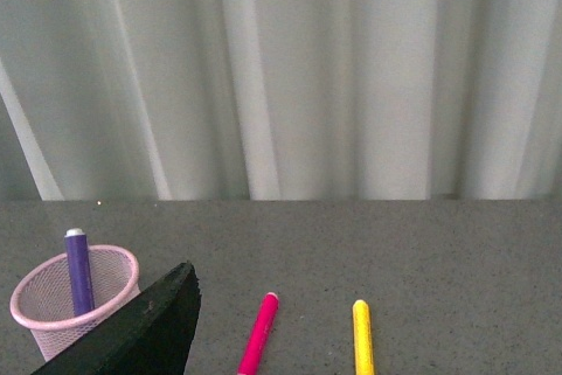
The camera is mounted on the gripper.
Suppose I rotate this shot 90° clockwise to make it portrait. Will the pink pen at (x=248, y=367) sit higher or lower in the frame than the purple pen at (x=77, y=250)?
Lower

Would the purple pen at (x=77, y=250) be left of centre in a horizontally flipped copy of this image?
No

From the camera's view, does the pink pen at (x=248, y=367) add to the count of things on the gripper's left side?
Yes

